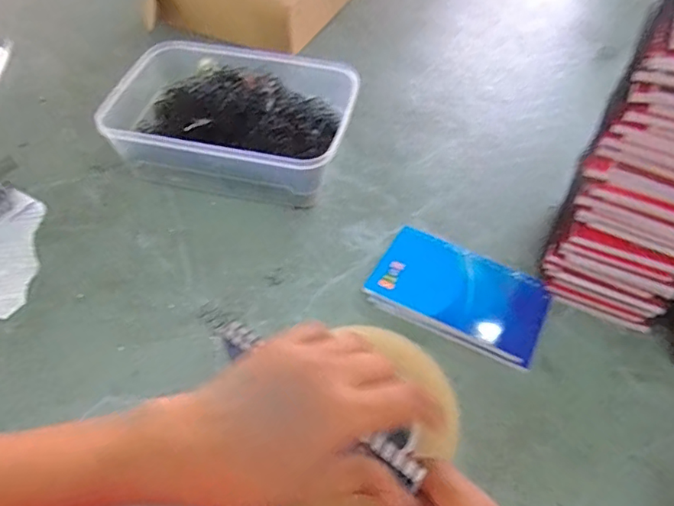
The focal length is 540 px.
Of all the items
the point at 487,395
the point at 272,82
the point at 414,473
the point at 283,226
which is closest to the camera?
the point at 414,473

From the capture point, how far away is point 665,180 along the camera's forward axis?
0.355 metres

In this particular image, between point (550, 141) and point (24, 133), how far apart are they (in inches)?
23.17

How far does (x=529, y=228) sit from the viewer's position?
516 millimetres

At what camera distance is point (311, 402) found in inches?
9.11

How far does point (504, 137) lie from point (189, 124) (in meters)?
0.342

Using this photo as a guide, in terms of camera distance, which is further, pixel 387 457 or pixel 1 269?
pixel 1 269

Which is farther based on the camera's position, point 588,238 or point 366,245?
point 366,245

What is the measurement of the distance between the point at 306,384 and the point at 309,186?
0.295m

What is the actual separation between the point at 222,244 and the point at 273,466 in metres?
0.308

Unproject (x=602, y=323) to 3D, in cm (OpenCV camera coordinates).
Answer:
(22.5, 6.0, 45.8)

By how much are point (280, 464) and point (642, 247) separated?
321 mm

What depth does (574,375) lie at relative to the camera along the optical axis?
0.427 metres

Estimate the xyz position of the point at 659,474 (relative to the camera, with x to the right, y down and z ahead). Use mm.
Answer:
(225, 155, 378)

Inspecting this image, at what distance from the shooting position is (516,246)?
1.663ft

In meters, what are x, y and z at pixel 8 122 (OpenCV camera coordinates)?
(-0.380, -0.150, 0.625)

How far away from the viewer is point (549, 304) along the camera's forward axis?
1.523 feet

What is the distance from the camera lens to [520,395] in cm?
41.7

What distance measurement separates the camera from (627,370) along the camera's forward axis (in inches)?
16.97

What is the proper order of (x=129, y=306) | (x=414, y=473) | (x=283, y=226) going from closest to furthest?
1. (x=414, y=473)
2. (x=129, y=306)
3. (x=283, y=226)

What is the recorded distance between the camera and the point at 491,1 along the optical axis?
83.0 centimetres

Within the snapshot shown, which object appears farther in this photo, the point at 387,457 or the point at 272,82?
the point at 272,82

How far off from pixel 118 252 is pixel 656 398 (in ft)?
1.538
